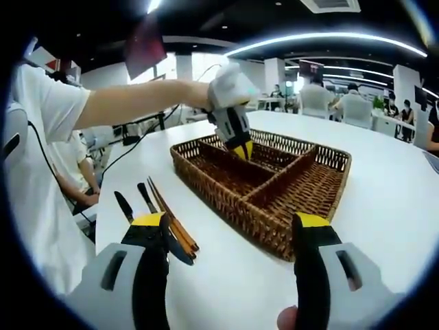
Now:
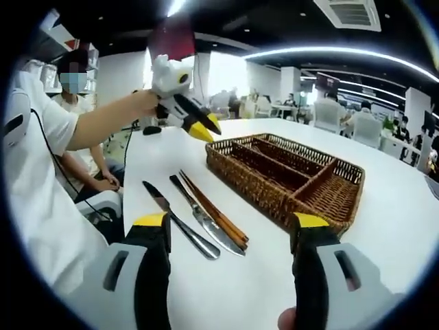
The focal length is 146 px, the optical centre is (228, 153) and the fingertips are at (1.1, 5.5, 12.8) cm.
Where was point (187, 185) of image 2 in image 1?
[152, 192]
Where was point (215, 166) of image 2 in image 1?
[179, 170]
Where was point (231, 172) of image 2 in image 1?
[191, 175]
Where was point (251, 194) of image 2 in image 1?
[209, 197]
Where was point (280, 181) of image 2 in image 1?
[244, 180]
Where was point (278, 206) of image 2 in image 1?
[233, 209]
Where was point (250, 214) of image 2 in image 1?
[207, 219]
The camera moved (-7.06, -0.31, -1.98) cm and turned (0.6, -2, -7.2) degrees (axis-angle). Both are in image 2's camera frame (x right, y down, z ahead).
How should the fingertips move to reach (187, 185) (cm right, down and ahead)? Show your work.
In image 1: (152, 192)
Lens distortion: too large to triangulate
Depth by eye ≈ 27.9 cm
Right of the camera ≈ -8.1 cm
Down from the camera ≈ 6.4 cm
Offset = (right, down, depth) − fingertips = (-8.1, 6.4, 27.9) − (1.1, 5.5, 12.8) = (-9.2, 0.9, 15.1) cm
Would the fingertips close on that exact spot? no
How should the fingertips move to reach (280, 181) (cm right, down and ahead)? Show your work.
In image 1: (244, 180)
Lens distortion: too large to triangulate
Depth by eye ≈ 28.4 cm
Right of the camera ≈ 10.7 cm
Down from the camera ≈ 5.8 cm
Offset = (right, down, depth) − fingertips = (10.7, 5.8, 28.4) − (1.1, 5.5, 12.8) = (9.6, 0.3, 15.6) cm
Would the fingertips close on that exact spot? no
